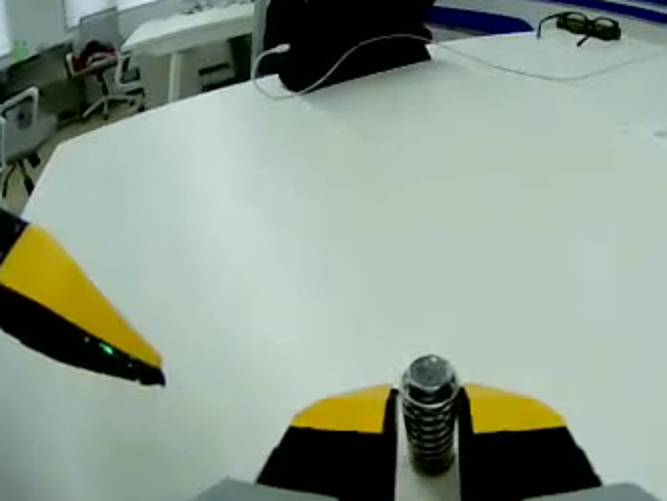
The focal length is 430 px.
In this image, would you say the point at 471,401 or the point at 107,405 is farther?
the point at 107,405

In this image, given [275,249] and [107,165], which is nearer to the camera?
[275,249]

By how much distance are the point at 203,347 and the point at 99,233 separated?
167 mm

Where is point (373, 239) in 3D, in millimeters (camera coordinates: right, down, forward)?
(24, -6, 248)

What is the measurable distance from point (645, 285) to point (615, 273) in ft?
0.061

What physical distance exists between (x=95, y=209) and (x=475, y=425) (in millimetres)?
355

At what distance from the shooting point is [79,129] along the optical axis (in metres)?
3.289

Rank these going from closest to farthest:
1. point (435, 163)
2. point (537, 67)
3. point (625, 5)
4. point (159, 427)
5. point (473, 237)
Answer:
point (159, 427) < point (473, 237) < point (435, 163) < point (537, 67) < point (625, 5)

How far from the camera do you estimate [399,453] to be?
0.466ft

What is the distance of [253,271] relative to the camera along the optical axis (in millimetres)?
240

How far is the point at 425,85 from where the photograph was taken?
0.483 m

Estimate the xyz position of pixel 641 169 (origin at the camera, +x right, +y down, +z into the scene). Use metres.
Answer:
(0.242, -0.059, 0.264)

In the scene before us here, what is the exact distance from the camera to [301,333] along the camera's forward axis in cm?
19.8

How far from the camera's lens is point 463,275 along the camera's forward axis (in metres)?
0.211

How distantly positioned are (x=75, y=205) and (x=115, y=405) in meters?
0.247

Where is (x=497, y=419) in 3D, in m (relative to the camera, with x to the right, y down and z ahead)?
(0.034, 0.039, 0.083)

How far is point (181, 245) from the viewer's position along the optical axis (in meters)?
0.270

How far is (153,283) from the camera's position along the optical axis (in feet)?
0.796

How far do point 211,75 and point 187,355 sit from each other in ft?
12.572

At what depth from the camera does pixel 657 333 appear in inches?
5.95

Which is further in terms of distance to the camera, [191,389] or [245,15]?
[245,15]

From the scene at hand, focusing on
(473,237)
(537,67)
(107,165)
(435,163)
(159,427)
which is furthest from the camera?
(537,67)

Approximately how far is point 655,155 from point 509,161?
141 mm
